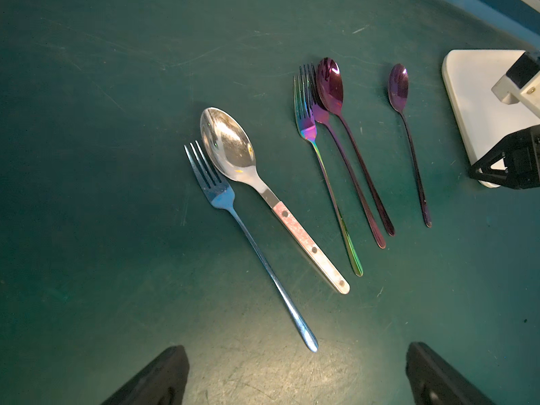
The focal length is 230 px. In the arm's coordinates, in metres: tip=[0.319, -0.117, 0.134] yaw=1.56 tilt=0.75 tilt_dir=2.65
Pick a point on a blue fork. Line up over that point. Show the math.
Blue fork: pixel (216, 189)
Where the gripper would land: (242, 297)
Gap right in the picture ≈ -0.028 m
Gap up in the picture ≈ 0.093 m
Picture right, in the arm's axes = (cos(yaw), sin(yaw)) = (cos(1.56), sin(1.56)) = (0.011, 1.000)
Picture up, in the arm's axes = (-sin(yaw), cos(yaw)) = (-1.000, 0.011)
Move = gap right · picture right + gap up · picture up = -0.028 · (0.011, 1.000) + 0.093 · (-1.000, 0.011) = (-0.093, -0.027) m
Goal = tip + move = (0.319, -0.117) + (-0.093, -0.027) = (0.226, -0.144) m
Distance to move = √((-0.093)² + (-0.027)²) = 0.097 m
Lined up before moving (within 0.02 m)? 0.097 ≥ 0.02, so no
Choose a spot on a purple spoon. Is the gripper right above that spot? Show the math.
Purple spoon: pixel (329, 80)
Where the gripper would land: (242, 297)
Gap right in the picture ≈ 0.089 m
Gap up in the picture ≈ 0.225 m
Picture right, in the arm's axes = (cos(yaw), sin(yaw)) = (cos(1.56), sin(1.56)) = (0.011, 1.000)
Picture up, in the arm's axes = (-sin(yaw), cos(yaw)) = (-1.000, 0.011)
Move = gap right · picture right + gap up · picture up = 0.089 · (0.011, 1.000) + 0.225 · (-1.000, 0.011) = (-0.224, 0.091) m
Goal = tip + move = (0.319, -0.117) + (-0.224, 0.091) = (0.095, -0.026) m
Distance to move = √((-0.224)² + 0.091²) = 0.242 m
Lined up (within 0.02 m)? 0.242 ≥ 0.02, so no
